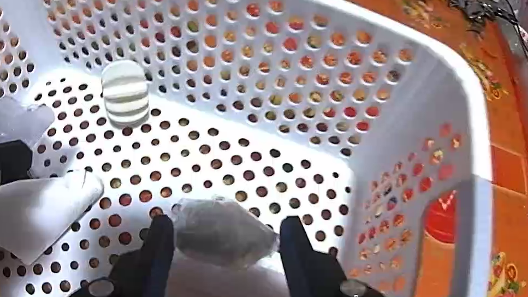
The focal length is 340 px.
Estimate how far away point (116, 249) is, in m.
0.193
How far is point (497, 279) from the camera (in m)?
0.193
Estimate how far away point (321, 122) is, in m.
0.217
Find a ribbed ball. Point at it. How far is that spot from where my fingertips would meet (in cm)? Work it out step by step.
Where the fingertips would meet: at (228, 229), depth ≈ 12.9 cm
Ribbed ball: at (125, 92), depth ≈ 21.0 cm
Ahead = object depth - fingertip depth = 21.0 - 12.9 = 8.1 cm
Right of the fingertips ≈ -6.6 cm
Down from the fingertips ≈ -6.6 cm
Total distance = sqrt(ahead^2 + right^2 + down^2) = sqrt(8.1^2 + (-6.6)^2 + (-6.6)^2) = 12.4 cm
